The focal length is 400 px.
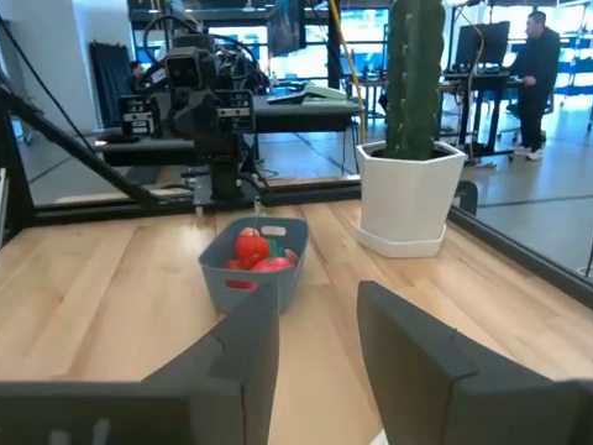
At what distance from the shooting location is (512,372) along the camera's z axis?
6.1 cm

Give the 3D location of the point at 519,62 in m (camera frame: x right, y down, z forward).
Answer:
(1.982, -1.422, 3.605)

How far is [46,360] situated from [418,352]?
40.3cm

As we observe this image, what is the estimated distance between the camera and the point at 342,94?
115.2 cm

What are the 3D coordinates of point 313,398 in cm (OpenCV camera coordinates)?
(1.3, 14.0, 31.9)

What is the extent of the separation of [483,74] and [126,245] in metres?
3.849

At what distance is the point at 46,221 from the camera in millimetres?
702

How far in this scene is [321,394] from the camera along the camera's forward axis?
323 millimetres

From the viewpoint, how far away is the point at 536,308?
1.424 feet

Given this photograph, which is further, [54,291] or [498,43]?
[498,43]

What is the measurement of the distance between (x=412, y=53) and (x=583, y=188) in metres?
3.705

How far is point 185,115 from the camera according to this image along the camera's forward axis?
1.634 feet

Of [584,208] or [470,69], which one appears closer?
[584,208]

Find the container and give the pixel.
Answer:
[252, 282]

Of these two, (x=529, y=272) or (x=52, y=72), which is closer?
(x=529, y=272)

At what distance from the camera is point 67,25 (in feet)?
14.699

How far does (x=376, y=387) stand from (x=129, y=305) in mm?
420

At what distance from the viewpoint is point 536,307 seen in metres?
0.437
